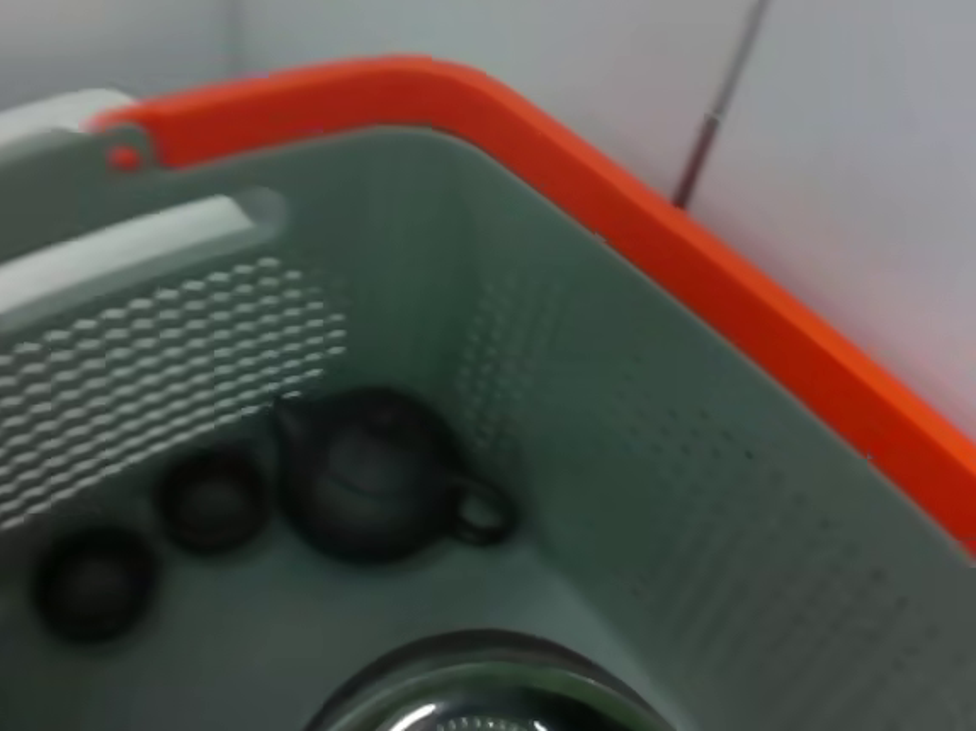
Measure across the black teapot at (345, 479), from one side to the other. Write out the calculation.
Physical span: about 7.7 cm
Opposite edges: (279, 489), (462, 462)
Span in pixels = sqrt((462 - 279)^2 + (489 - 462)^2) = 185 px
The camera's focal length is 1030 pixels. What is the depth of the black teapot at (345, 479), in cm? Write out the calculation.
Depth = focal length * physical span / span in pixels = 1030 * 7.7 / 185 = 42.9 cm
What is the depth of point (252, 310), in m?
0.40
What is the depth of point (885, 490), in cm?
28.9
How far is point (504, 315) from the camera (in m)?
0.40
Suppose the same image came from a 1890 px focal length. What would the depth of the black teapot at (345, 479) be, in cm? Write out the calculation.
Depth = focal length * physical span / span in pixels = 1890 * 7.7 / 185 = 78.7 cm
